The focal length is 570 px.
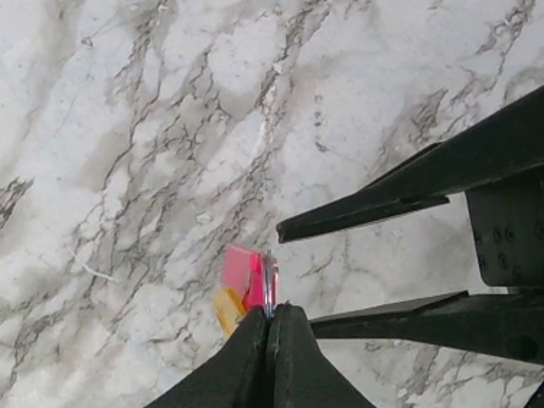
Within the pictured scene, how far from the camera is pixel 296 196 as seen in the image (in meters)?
0.410

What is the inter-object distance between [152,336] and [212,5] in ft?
0.785

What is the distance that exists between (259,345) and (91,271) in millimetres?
299

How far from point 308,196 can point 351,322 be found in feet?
0.744

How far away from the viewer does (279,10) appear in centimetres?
42.7

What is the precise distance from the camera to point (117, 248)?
15.28 inches

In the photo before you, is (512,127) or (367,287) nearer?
(512,127)

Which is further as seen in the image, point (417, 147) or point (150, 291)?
point (417, 147)

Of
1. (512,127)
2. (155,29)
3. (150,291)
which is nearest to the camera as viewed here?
(512,127)

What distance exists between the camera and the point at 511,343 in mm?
158

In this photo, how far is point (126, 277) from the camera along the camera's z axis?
38.6 cm

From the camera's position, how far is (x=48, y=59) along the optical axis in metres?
0.400

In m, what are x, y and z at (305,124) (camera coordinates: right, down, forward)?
(0.025, -0.057, 0.418)

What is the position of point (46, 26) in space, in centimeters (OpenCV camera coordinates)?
(-15.3, -12.0, 40.3)

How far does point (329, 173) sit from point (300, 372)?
1.075 ft

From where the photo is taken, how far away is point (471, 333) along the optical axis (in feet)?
0.543

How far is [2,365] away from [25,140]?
0.149 metres

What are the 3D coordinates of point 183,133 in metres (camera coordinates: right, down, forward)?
(-0.061, -0.049, 0.405)

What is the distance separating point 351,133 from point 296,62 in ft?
0.215

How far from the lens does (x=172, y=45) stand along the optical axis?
0.413 metres

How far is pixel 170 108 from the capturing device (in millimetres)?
406

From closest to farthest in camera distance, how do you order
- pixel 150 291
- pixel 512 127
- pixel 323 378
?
pixel 323 378 → pixel 512 127 → pixel 150 291

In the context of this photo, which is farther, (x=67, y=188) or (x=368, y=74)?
(x=368, y=74)
